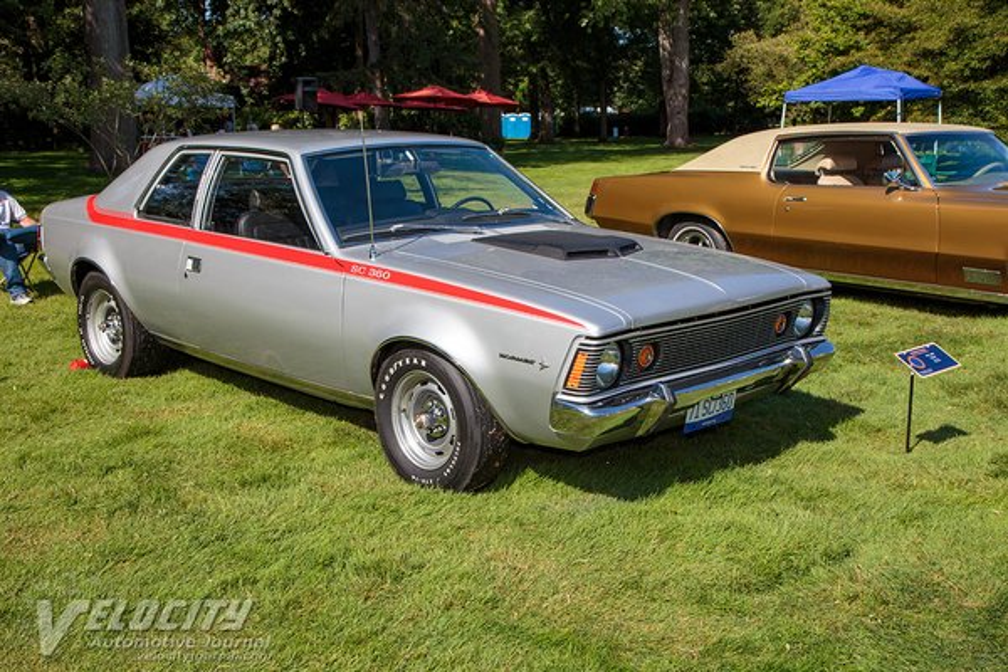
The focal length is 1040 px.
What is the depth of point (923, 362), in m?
5.059
